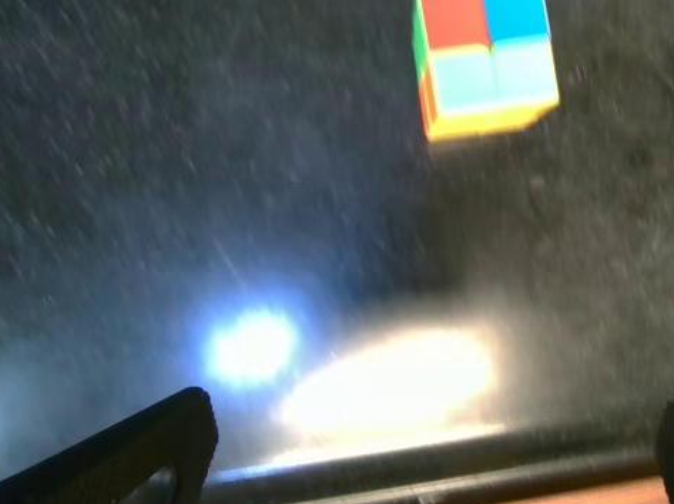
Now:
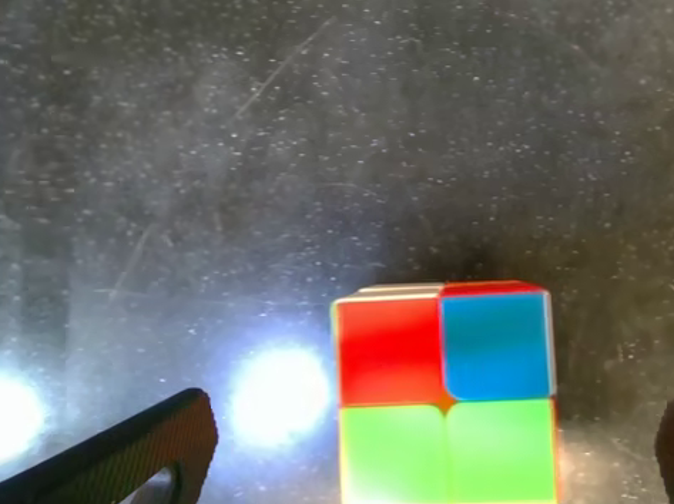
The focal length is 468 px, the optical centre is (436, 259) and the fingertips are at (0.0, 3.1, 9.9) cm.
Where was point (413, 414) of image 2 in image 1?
[472, 51]
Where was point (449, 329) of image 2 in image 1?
out of view
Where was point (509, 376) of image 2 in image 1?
[523, 19]
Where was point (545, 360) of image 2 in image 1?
[542, 9]
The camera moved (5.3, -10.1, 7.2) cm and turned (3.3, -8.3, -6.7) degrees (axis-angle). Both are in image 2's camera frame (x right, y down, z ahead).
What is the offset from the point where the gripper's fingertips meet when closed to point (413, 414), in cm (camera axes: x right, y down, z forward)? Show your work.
In image 1: (472, 51)
Lens distortion: small
With the camera's turn undone = (472, 51) rotated by (-3.3, 8.3, 6.7) degrees = (562, 87)
Parallax in y = 87 - 414 = -327 px
Pixels from centre = 87 - 259 = -172 px
Depth = (focal length * move down - pixels from centre * move ahead) / parallax = (468 * (-10.1) - (-172) * 7.2) / (-327) = (-4726.8 - (-1238.4)) / (-327) = -3488.4 / (-327) = 10.7 cm
Right of the camera = (x - centre x) * depth / focal length = (413 - 436) * 10.7 / 468 = -0.5 cm
Down from the camera = (y - centre y) * depth / focal length = (414 - 259) * 10.7 / 468 = 3.5 cm
Offset = (right, down, depth) - fingertips = (-0.5, 3.5, 10.7) - (0.0, 3.1, 9.9) = (-0.5, 0.4, 0.8) cm
Between the fingers? yes
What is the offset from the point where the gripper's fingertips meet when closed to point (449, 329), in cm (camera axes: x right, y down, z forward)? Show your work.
In image 1: out of view, so can't triangulate
Estimated depth ≈ 10.6 cm
Right of the camera = (x - centre x) * depth / focal length = (449 - 436) * 10.6 / 468 = 0.3 cm
Down from the camera = (y - centre y) * depth / focal length = (329 - 259) * 10.6 / 468 = 1.6 cm
Offset = (right, down, depth) - fingertips = (0.3, 1.6, 10.6) - (0.0, 3.1, 9.9) = (0.3, -1.5, 0.7) cm
Between the fingers? maybe
